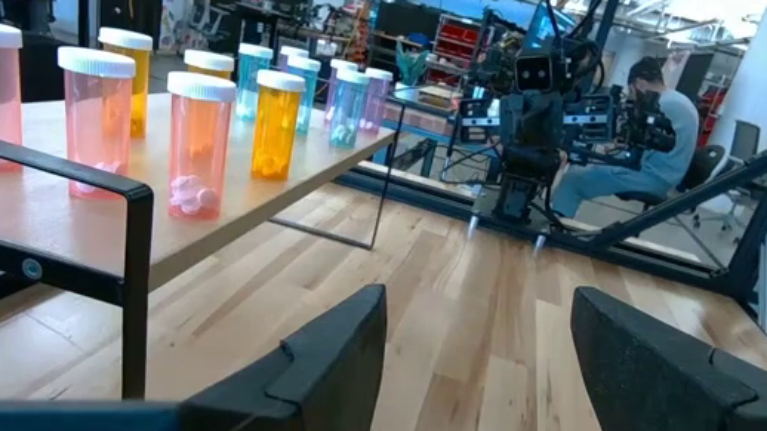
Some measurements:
Query: What is the current distance between the fingertips and the medicine bottles seen at x=199, y=139? No need to be exact.
Result: 16 cm
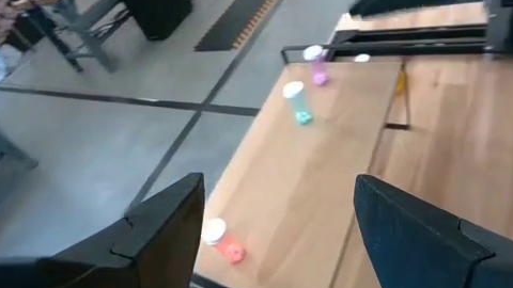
Query: What is the current distance between the fingertips and the reddish seen at x=224, y=242? No need to be exact.
Result: 28 cm
